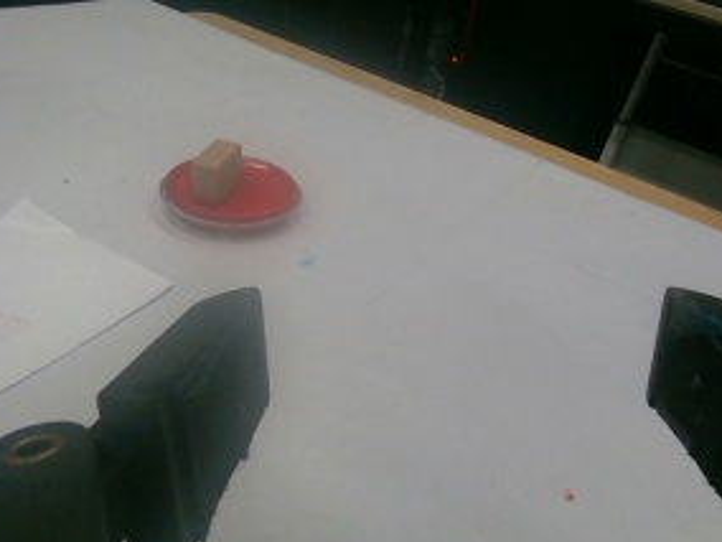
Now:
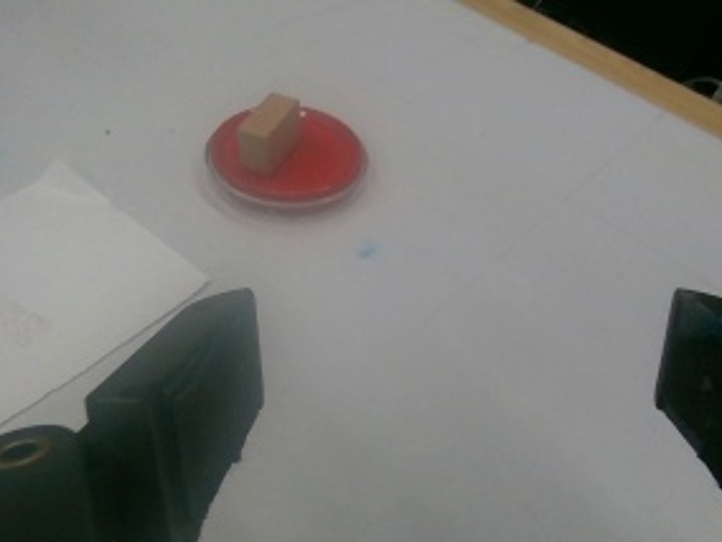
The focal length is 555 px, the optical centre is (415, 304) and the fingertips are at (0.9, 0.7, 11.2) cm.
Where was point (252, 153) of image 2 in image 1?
[204, 183]
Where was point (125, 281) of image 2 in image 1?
[94, 288]
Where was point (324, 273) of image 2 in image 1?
[273, 277]
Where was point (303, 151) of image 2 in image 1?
[246, 187]
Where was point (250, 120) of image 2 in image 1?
[202, 156]
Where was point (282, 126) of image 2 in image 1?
[229, 161]
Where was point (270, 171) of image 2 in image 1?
[219, 200]
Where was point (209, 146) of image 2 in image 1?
[163, 185]
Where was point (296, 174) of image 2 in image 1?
[241, 203]
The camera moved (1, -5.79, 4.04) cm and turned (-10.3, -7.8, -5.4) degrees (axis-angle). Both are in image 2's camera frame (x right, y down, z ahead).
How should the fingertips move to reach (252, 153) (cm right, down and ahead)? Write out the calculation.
Match in image 1: (204, 183)
Lens distortion: small
With the camera's turn undone = (204, 183) rotated by (10.3, 7.8, 5.4) degrees = (294, 64)
Disparity in y = 64 − 153 = -89 px
Pixels from centre = 64 − 304 = -240 px
Depth = (focal length × move down − pixels from centre × move ahead) / disparity = (555 × (-5.79) − (-240) × 4.04) / (-89) = (-3213.45 − (-969.6)) / (-89) = -2243.85 / (-89) = 25.2 cm
Right of the camera = (x − centre x) × depth / focal length = (252 − 415) × 25.2 / 555 = -7.4 cm
Down from the camera = (y − centre y) × depth / focal length = (153 − 304) × 25.2 / 555 = -6.9 cm
From the fingertips = (right, down, depth) − fingertips = (-7.4, -6.9, 25.2) − (0.9, 0.7, 11.2) = (-8.3, -7.6, 14.0) cm
Is that point where the fingertips would close? no
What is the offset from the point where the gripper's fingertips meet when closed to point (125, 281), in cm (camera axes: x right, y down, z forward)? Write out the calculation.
Match in image 1: (94, 288)
Lens distortion: small
With the camera's turn undone = (94, 288) rotated by (10.3, 7.8, 5.4) degrees = (189, 165)
Disparity in y = 165 − 281 = -116 px
Pixels from centre = 165 − 304 = -139 px
Depth = (focal length × move down − pixels from centre × move ahead) / disparity = (555 × (-5.79) − (-139) × 4.04) / (-116) = (-3213.45 − (-561.56)) / (-116) = -2651.89 / (-116) = 22.9 cm
Right of the camera = (x − centre x) × depth / focal length = (125 − 415) × 22.9 / 555 = -12.0 cm
Down from the camera = (y − centre y) × depth / focal length = (281 − 304) × 22.9 / 555 = -0.9 cm
From the fingertips = (right, down, depth) − fingertips = (-12.0, -0.9, 22.9) − (0.9, 0.7, 11.2) = (-12.9, -1.6, 11.7) cm
Is that point where the fingertips would close? no
